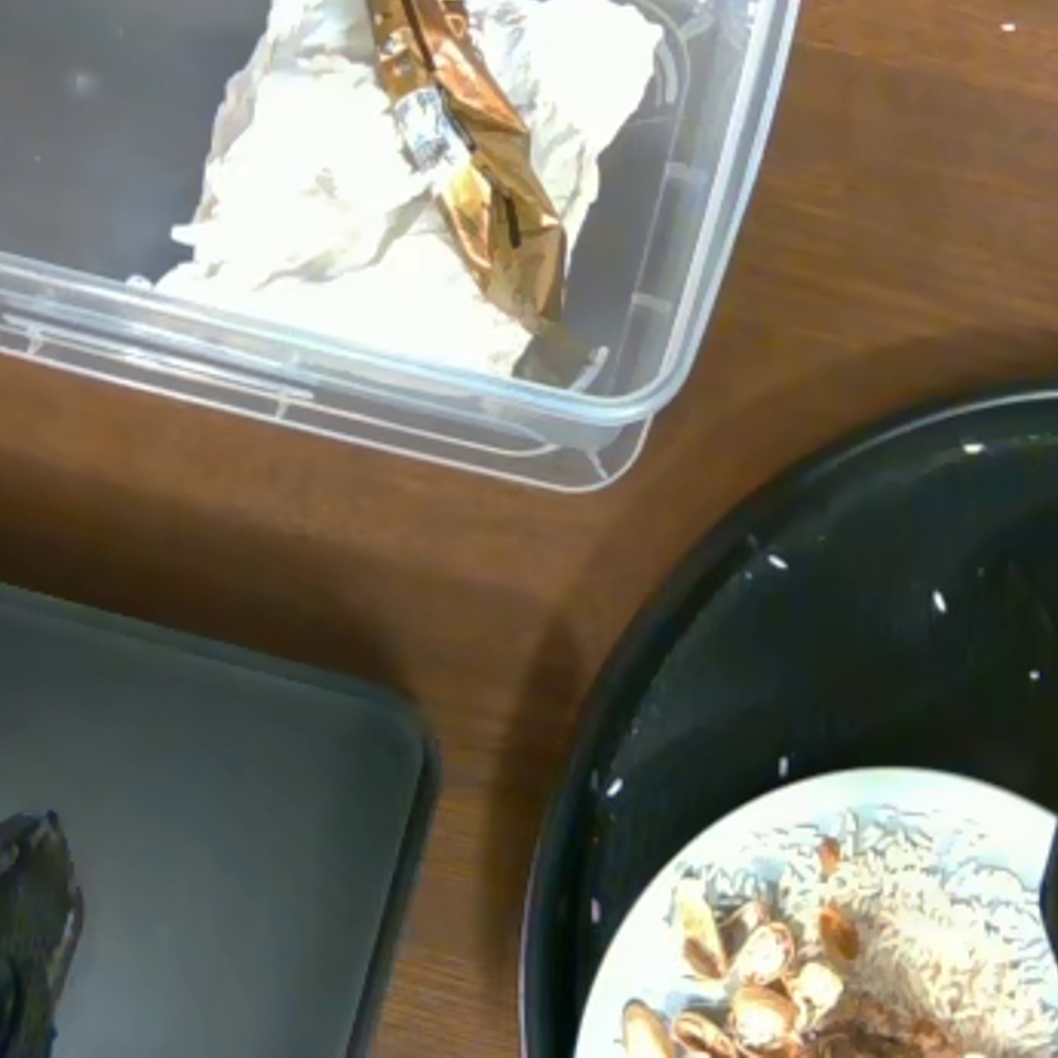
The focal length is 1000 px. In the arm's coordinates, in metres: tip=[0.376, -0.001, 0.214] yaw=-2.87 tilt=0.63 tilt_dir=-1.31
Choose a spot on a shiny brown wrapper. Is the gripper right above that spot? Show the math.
Shiny brown wrapper: at (461, 127)
Spot straight below the gripper: (559, 737)
Error right in the picture ≈ -0.031 m
Error up in the picture ≈ 0.180 m
Picture right, in the arm's axes = (cos(yaw), sin(yaw)) = (cos(-2.87), sin(-2.87)) = (-0.963, -0.268)
Picture up, in the arm's axes = (-sin(yaw), cos(yaw)) = (0.268, -0.963)
Move = error right × picture right + error up × picture up = -0.031 × (-0.963, -0.268) + 0.180 × (0.268, -0.963) = (0.078, -0.165) m
Target = tip + move = (0.376, -0.001) + (0.078, -0.165) = (0.454, -0.166) m
Distance to move = √(0.078² + (-0.165)²) = 0.183 m
Lined up (within 0.02 m)? 0.183 ≥ 0.02, so no
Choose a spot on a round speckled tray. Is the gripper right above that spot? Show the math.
Round speckled tray: at (958, 602)
Spot straight below the gripper: (559, 737)
Error right in the picture ≈ 0.127 m
Error up in the picture ≈ 0.043 m
Picture right, in the arm's axes = (cos(yaw), sin(yaw)) = (cos(-2.87), sin(-2.87)) = (-0.963, -0.268)
Picture up, in the arm's axes = (-sin(yaw), cos(yaw)) = (0.268, -0.963)
Move = error right × picture right + error up × picture up = 0.127 × (-0.963, -0.268) + 0.043 × (0.268, -0.963) = (-0.111, -0.075) m
Target = tip + move = (0.376, -0.001) + (-0.111, -0.075) = (0.265, -0.076) m
Distance to move = √((-0.111)² + (-0.075)²) = 0.134 m
Lined up (within 0.02 m)? 0.134 ≥ 0.02, so no
